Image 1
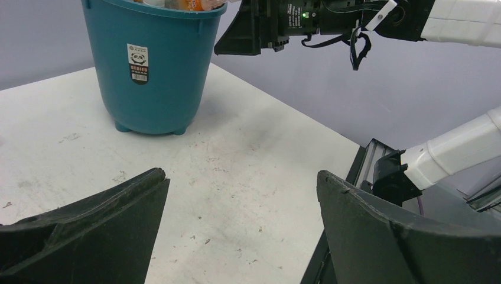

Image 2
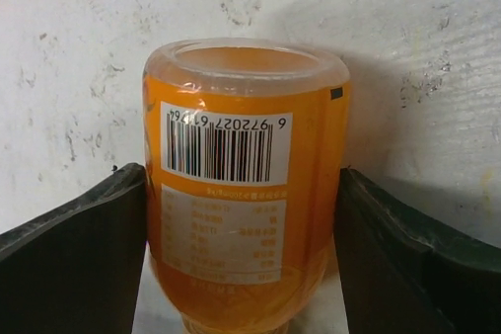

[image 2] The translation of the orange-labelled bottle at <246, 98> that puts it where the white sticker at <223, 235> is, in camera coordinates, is 0.6 cm left, 3.6 cm down and 1.0 cm forward.
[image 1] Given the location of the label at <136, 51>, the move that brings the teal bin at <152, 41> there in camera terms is 2.8 cm left, 1.1 cm down and 1.1 cm forward.
